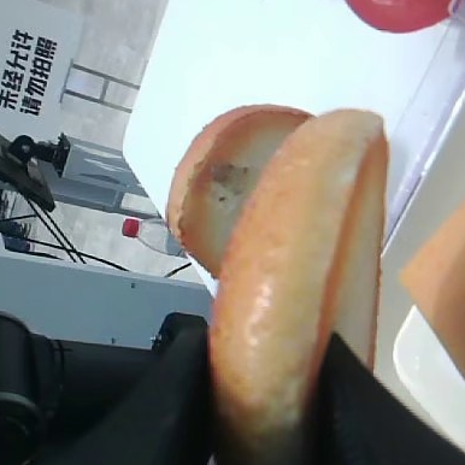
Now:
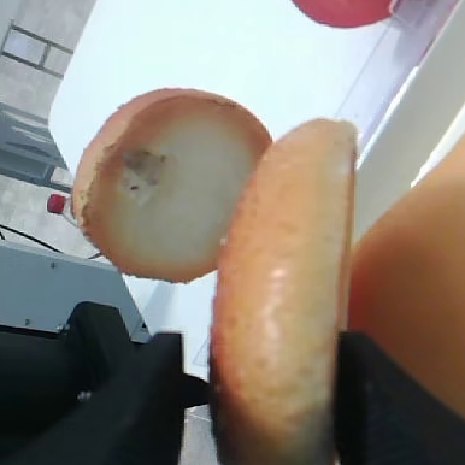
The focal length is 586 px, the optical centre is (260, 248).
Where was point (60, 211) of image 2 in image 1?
[135, 234]
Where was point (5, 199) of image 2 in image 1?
[76, 229]
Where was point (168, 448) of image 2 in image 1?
on the gripper
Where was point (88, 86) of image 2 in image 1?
[158, 112]
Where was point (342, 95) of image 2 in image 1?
[408, 95]
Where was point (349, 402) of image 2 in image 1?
on the gripper
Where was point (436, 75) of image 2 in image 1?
out of view
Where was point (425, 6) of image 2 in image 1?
out of view
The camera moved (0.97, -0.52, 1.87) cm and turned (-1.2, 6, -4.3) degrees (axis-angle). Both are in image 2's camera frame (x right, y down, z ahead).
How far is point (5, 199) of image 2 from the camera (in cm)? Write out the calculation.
Match in image 1: (76, 229)
Lens distortion: small
With the camera's turn undone = (76, 229) rotated by (1.2, -6, 4.3) degrees = (8, 199)
Disparity in x = 8 − 5 = 3 px, too small to triangulate
Depth ≈ 386.4 cm
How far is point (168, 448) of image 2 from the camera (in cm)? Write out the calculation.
Match in image 1: it moves with the camera, so can't triangulate
Depth ≈ 10.8 cm
